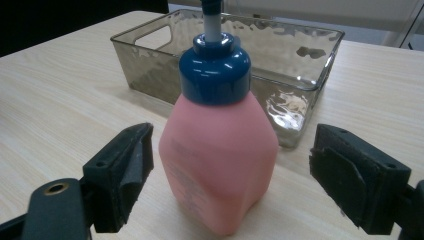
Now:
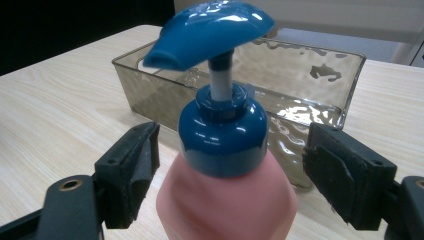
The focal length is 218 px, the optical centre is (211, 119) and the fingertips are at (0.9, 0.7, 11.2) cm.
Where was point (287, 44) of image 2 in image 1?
[275, 23]
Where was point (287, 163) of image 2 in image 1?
[273, 125]
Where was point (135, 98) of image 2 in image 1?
[133, 75]
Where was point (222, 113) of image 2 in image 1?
[214, 52]
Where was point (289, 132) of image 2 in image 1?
[274, 95]
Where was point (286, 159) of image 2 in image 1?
[272, 121]
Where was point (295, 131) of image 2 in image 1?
[279, 94]
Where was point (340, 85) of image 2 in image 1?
[323, 61]
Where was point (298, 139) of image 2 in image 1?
[282, 104]
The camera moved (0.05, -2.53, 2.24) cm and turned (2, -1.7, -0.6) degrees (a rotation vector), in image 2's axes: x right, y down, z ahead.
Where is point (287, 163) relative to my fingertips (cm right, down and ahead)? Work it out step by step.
In image 1: (273, 125)
Lens distortion: small
With the camera's turn undone = (273, 125) rotated by (-2, 1.7, 0.6) degrees = (280, 133)
Disparity in y = 133 - 163 = -30 px
Pixels from centre = 133 - 119 = 14 px
Depth = (focal length * move down - pixels from centre * move ahead) / disparity = (218 * (-2.53) - 14 * 2.24) / (-30) = (-551.54 - 31.36) / (-30) = -582.9 / (-30) = 19.4 cm
Right of the camera = (x - centre x) * depth / focal length = (287 - 211) * 19.4 / 218 = 6.8 cm
Down from the camera = (y - centre y) * depth / focal length = (163 - 119) * 19.4 / 218 = 3.9 cm
From the fingertips = (right, down, depth) - fingertips = (6.8, 3.9, 19.4) - (0.9, 0.7, 11.2) = (5.9, 3.2, 8.2) cm
Between the fingers? no
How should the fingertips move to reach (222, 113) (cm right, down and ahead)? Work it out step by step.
In image 1: (214, 52)
Lens distortion: small
With the camera's turn undone = (214, 52) rotated by (-2, 1.7, 0.6) degrees = (221, 60)
Disparity in y = 60 - 113 = -53 px
Pixels from centre = 60 - 119 = -59 px
Depth = (focal length * move down - pixels from centre * move ahead) / disparity = (218 * (-2.53) - (-59) * 2.24) / (-53) = (-551.54 - (-132.16)) / (-53) = -419.38 / (-53) = 7.9 cm
Right of the camera = (x - centre x) * depth / focal length = (222 - 211) * 7.9 / 218 = 0.4 cm
Down from the camera = (y - centre y) * depth / focal length = (113 - 119) * 7.9 / 218 = -0.2 cm
From the fingertips = (right, down, depth) - fingertips = (0.4, -0.2, 7.9) - (0.9, 0.7, 11.2) = (-0.5, -0.9, -3.3) cm
Between the fingers? no
